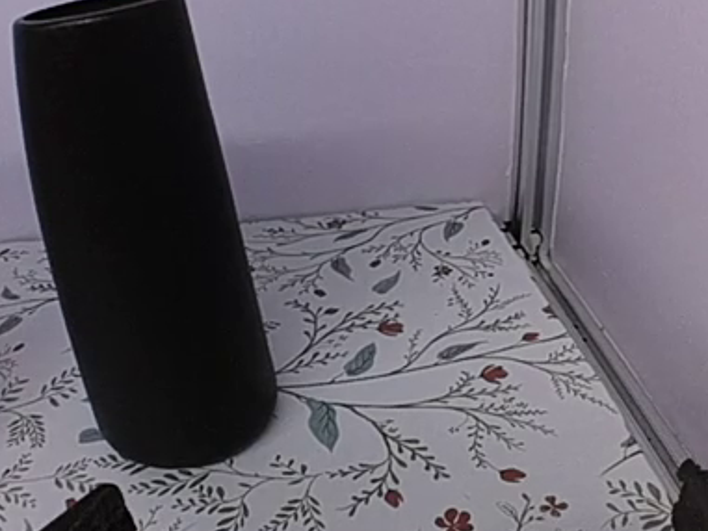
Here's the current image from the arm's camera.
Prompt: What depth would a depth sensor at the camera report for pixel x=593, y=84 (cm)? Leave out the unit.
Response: 40.8

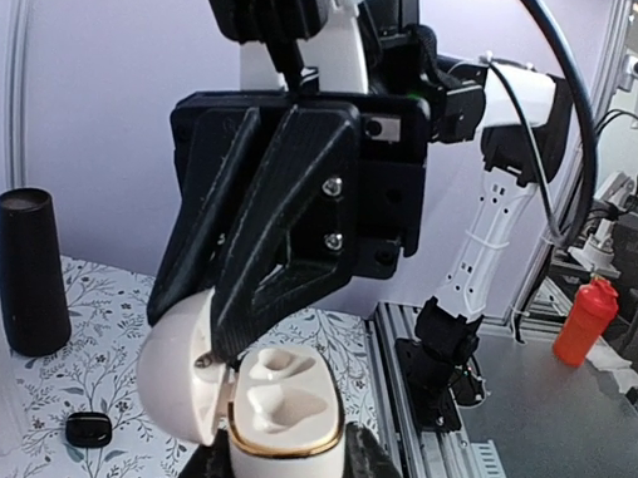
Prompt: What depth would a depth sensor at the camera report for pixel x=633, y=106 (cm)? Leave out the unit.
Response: 60.7

